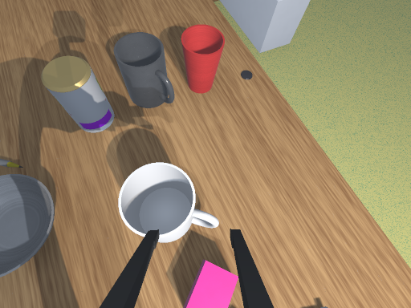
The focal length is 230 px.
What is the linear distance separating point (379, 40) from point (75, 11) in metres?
1.94

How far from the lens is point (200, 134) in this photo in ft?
1.41

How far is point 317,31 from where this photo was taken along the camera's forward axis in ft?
5.27

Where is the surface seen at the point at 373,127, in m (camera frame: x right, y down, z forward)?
(0.967, -0.155, 1.306)

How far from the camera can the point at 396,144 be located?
126.8 cm

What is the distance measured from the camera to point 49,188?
37.2 centimetres

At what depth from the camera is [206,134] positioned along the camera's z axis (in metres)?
0.43

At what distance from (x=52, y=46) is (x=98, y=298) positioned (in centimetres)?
50.5

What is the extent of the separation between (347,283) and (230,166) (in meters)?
0.25

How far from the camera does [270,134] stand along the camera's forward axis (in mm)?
441

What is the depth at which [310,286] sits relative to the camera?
34.0 cm

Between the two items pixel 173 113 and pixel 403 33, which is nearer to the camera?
pixel 173 113

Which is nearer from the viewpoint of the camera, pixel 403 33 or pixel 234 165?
pixel 234 165

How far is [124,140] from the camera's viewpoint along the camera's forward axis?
0.41 metres

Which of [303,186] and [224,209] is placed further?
[303,186]

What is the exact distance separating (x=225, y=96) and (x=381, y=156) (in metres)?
1.19

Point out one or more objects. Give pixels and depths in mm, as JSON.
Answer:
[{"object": "cup", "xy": [200, 63], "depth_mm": 383}, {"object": "bowl", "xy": [23, 220], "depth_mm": 346}, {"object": "can", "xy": [79, 92], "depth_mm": 319}, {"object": "mug", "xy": [161, 202], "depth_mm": 370}, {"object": "block", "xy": [211, 287], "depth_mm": 284}, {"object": "coin", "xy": [246, 75], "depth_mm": 496}]

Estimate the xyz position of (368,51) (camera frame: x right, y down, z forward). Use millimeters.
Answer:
(1124, -710, 1563)
